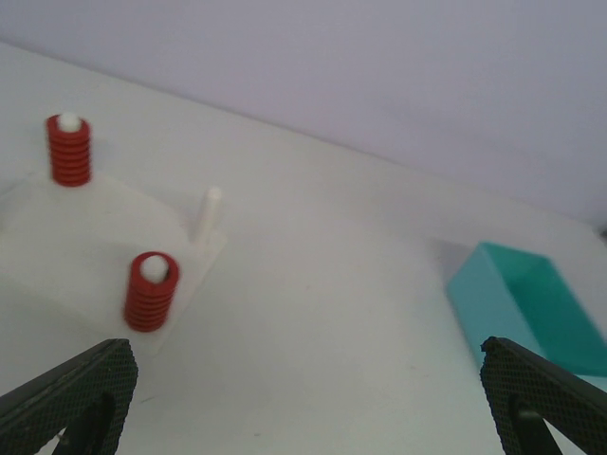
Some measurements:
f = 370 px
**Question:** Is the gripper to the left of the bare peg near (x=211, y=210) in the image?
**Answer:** no

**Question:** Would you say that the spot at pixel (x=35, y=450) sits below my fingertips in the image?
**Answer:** Yes.

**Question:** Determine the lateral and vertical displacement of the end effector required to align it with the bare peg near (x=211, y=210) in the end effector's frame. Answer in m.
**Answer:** You'd move 0.070 meters to the left and 0.036 meters down.

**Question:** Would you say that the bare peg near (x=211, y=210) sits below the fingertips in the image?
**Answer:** No.

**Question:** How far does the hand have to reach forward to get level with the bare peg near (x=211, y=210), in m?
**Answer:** 0.191 meters along the approach axis.

